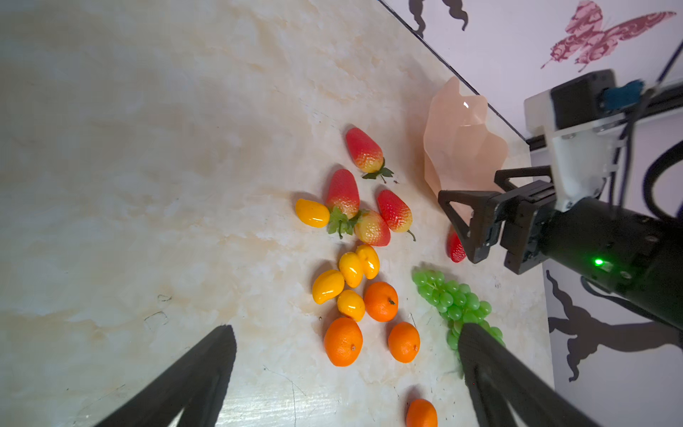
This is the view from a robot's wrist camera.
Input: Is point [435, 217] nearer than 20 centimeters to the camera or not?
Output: Nope
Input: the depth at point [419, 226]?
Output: 37.5 centimeters
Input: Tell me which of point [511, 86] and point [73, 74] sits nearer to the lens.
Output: Point [73, 74]
